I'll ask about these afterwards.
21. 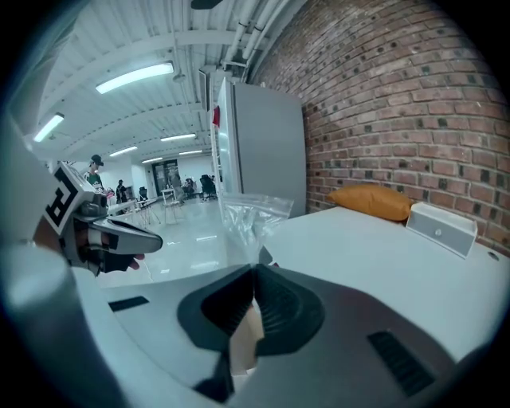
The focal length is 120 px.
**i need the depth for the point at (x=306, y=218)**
46.2 cm

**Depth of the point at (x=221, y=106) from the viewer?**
61.2 cm

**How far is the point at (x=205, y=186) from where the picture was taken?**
383.0 cm

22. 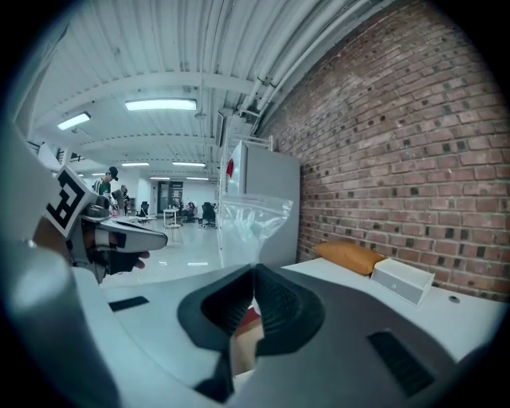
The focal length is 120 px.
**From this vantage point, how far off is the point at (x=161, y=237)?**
15.7 cm

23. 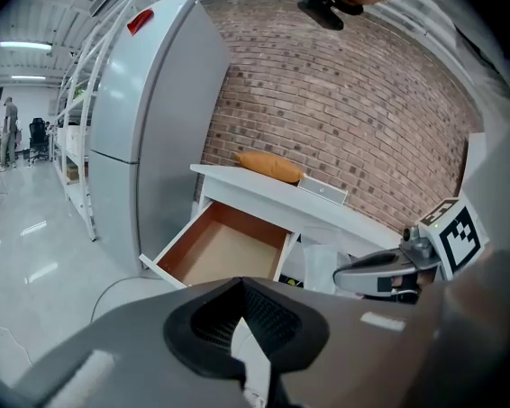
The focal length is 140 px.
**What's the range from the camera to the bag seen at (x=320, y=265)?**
15.8 cm

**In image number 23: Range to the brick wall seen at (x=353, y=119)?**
70.1 cm

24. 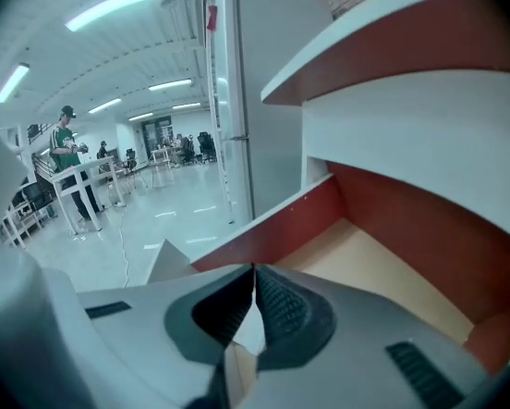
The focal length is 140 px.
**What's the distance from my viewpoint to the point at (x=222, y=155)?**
97.1 cm

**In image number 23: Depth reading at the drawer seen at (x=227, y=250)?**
45.1 cm

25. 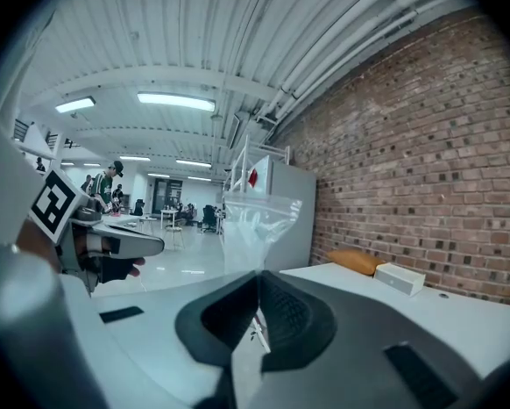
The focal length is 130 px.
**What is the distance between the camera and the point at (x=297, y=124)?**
170.9 cm

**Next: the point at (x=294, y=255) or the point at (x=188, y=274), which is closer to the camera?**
the point at (x=294, y=255)

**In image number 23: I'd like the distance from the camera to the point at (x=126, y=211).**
45.5 cm

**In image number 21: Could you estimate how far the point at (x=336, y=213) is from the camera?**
48.2 cm

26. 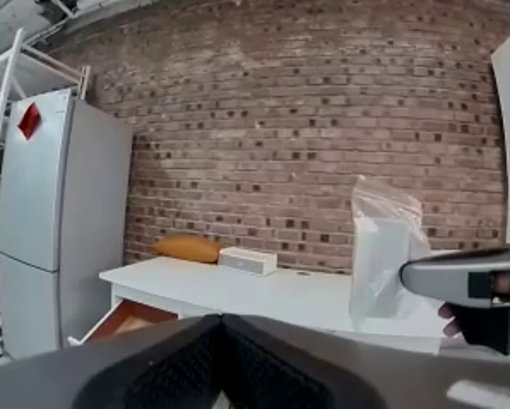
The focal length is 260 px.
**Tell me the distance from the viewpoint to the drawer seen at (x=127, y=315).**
97.3 cm

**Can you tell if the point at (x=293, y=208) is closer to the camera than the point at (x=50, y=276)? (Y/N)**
N

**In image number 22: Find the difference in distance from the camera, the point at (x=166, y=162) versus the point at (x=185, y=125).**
151.9 cm

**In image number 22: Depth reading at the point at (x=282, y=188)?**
93.3 cm

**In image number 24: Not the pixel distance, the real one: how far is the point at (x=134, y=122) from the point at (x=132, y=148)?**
80.1 cm

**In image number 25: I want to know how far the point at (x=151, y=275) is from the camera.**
157.1 cm

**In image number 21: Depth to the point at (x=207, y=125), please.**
350.6 cm

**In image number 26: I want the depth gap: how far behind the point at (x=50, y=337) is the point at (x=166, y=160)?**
54.8 cm

